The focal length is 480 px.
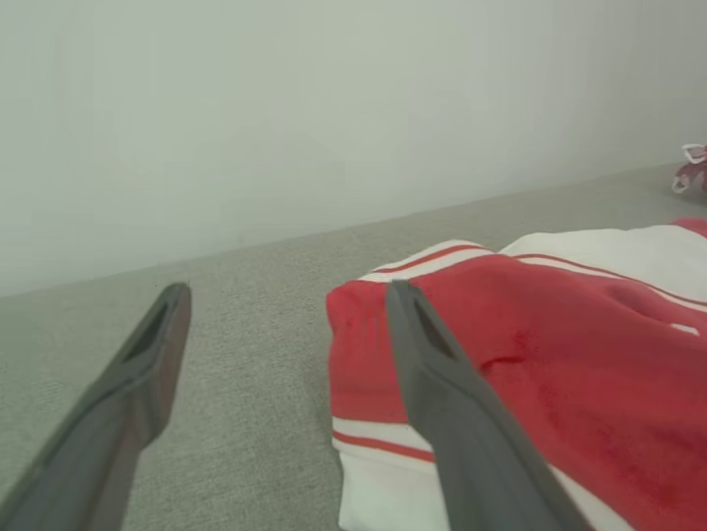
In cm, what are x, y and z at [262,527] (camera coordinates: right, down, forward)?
(-3.5, 10.2, 17.8)

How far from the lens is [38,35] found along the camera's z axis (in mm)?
384

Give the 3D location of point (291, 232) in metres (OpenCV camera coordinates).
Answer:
(-0.075, -0.041, 0.576)

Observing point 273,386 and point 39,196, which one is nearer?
point 273,386

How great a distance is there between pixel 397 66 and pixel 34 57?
36.5 cm

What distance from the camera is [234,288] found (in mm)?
326

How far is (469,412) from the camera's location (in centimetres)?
8.1

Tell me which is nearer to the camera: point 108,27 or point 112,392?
point 112,392

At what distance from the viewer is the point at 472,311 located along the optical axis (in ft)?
0.59

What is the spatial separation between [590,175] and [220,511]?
723mm

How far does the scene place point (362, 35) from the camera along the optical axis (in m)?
0.51

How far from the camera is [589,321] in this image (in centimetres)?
17.0

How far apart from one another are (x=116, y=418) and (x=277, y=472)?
0.14m

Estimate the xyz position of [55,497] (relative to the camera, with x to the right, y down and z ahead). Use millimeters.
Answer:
(-38, 30, 55)

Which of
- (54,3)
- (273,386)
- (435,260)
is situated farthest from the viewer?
(54,3)

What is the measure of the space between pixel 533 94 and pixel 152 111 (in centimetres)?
46.5

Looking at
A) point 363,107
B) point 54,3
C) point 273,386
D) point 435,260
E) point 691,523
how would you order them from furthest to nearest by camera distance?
point 363,107, point 54,3, point 273,386, point 435,260, point 691,523

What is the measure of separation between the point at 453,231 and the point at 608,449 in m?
0.27

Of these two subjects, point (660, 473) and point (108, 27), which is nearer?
point (660, 473)

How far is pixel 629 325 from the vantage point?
167mm

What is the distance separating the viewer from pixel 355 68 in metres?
0.52

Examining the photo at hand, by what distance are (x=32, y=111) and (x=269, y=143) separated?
0.23 meters

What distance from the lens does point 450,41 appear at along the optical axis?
0.56m
